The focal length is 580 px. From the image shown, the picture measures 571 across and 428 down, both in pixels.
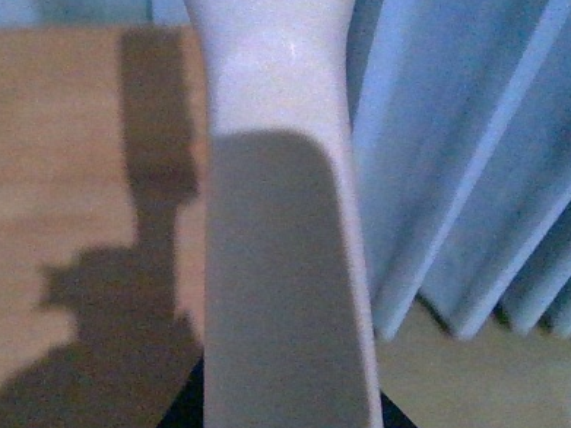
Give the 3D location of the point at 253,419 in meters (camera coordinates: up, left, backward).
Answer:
(-0.025, 0.004, -0.069)

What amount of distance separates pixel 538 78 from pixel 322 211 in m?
0.563

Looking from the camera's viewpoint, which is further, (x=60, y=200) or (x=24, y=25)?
(x=24, y=25)

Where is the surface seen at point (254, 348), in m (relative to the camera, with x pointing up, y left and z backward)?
(-0.017, 0.004, -0.072)

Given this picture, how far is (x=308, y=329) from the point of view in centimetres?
7.3

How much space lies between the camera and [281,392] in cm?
7.0

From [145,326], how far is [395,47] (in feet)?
1.080

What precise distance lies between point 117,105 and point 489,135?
1.168 ft

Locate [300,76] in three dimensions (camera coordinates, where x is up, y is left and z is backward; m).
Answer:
(0.021, -0.002, -0.090)

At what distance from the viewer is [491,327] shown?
37.99 inches

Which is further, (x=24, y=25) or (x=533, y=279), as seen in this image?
(x=533, y=279)

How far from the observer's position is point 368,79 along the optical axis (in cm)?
53.4

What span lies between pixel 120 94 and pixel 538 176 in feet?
1.556

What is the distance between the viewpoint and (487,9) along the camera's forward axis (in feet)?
1.727

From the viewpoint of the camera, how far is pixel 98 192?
0.387 metres

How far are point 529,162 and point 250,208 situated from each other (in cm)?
66.0

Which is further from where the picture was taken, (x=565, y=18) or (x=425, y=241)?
(x=425, y=241)

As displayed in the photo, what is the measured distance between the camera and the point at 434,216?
27.39 inches

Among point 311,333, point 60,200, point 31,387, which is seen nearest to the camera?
point 311,333

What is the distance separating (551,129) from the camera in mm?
638

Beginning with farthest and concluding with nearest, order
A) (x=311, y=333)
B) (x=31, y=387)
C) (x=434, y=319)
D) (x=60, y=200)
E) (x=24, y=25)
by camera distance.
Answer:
(x=434, y=319), (x=24, y=25), (x=60, y=200), (x=31, y=387), (x=311, y=333)

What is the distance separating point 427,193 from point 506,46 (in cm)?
20.1

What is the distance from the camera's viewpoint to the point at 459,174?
0.637 metres
